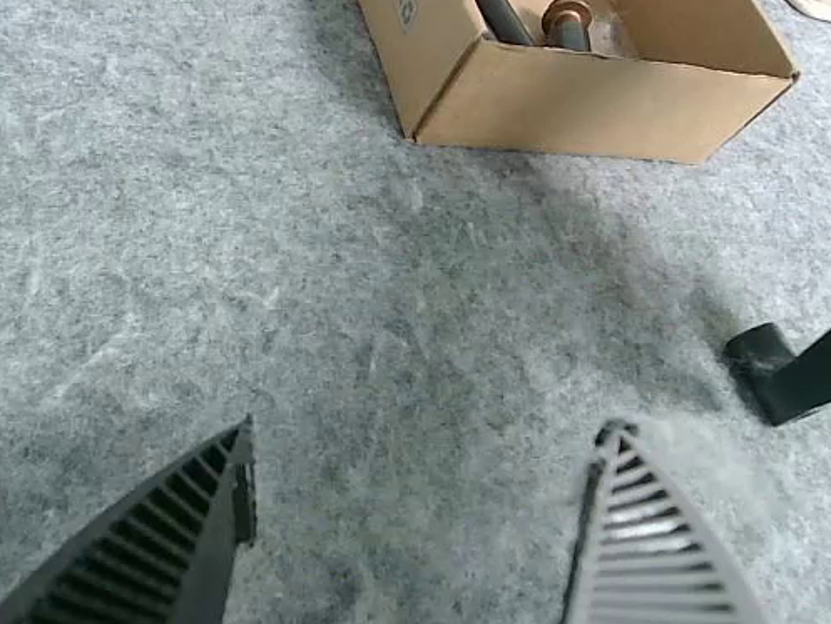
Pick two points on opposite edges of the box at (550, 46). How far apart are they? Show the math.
Physical size ≈ 15.9 cm
Edges: (375, 46), (783, 46)
Apparent size = 783 − 375 = 408 px
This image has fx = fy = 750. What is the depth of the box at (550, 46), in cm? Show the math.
Depth = focal length × physical size / apparent size = 750 × 15.9 / 408 = 29.2 cm
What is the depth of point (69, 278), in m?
0.20
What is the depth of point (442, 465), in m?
0.21
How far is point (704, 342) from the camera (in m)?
0.28
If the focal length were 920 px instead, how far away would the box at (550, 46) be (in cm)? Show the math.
Depth = focal length × physical size / apparent size = 920 × 15.9 / 408 = 35.9 cm
